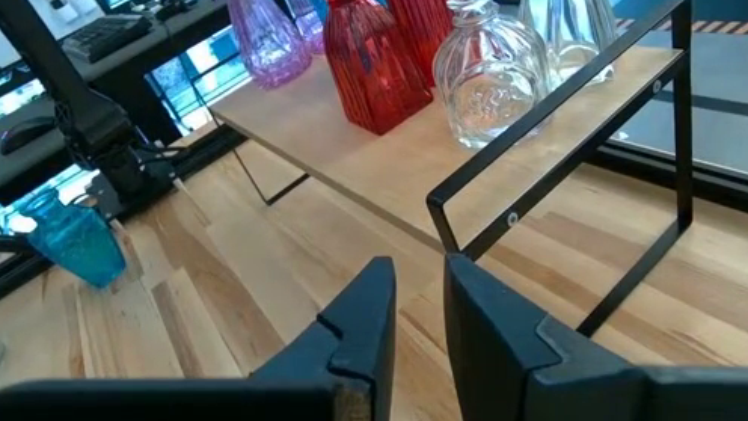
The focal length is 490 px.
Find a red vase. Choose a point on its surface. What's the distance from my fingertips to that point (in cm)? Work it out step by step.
Where the fingertips would meet: pixel (418, 275), depth ≈ 10.9 cm
Red vase: pixel (383, 91), depth ≈ 33.9 cm
Ahead = object depth − fingertip depth = 33.9 − 10.9 = 23.0 cm
Right of the fingertips ≈ -0.2 cm
Down from the fingertips ≈ -8.9 cm
Total distance = √(ahead² + right² + down²) = √(23.0² + (-0.2)² + (-8.9)²) = 24.7 cm
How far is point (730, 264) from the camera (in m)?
0.338
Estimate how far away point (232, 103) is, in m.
0.526
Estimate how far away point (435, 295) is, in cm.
41.4
